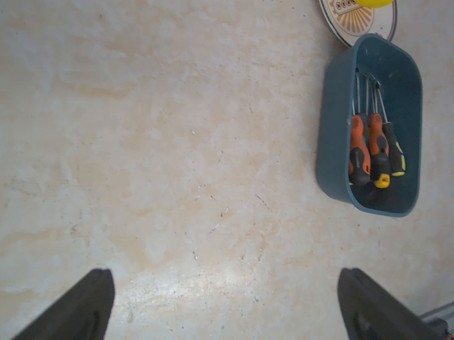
- range to the teal storage box: 16 in
- the teal storage box len: 10 in
- nearer item, the patterned plate vs the screwdriver at (381, 170): The screwdriver
